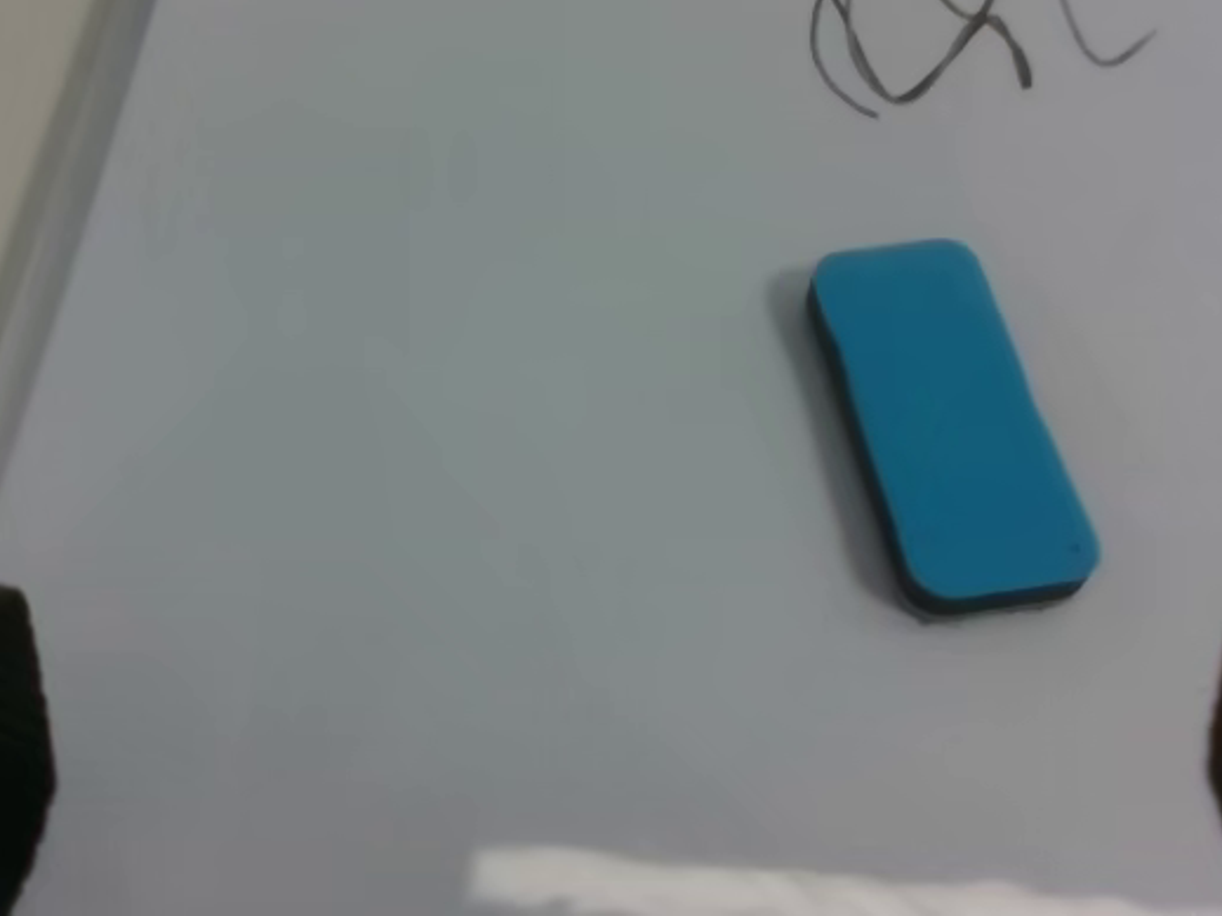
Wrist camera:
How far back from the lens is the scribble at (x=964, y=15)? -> 42.4 centimeters
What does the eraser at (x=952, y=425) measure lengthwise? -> 9.5 centimeters
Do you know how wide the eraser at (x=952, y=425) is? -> 4.5 centimeters
